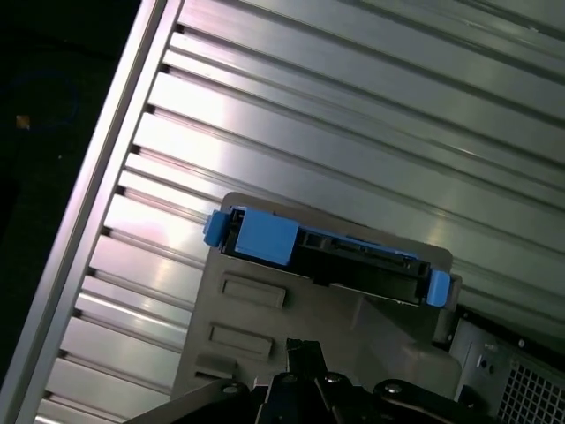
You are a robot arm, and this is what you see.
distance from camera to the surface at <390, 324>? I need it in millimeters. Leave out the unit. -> 233
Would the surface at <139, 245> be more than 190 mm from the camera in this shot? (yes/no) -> Yes.
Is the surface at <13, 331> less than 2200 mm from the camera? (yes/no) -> Yes.
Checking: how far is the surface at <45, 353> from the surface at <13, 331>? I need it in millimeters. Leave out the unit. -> 1038
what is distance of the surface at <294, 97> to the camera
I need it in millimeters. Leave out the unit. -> 324
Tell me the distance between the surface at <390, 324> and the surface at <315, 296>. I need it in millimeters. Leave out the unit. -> 92
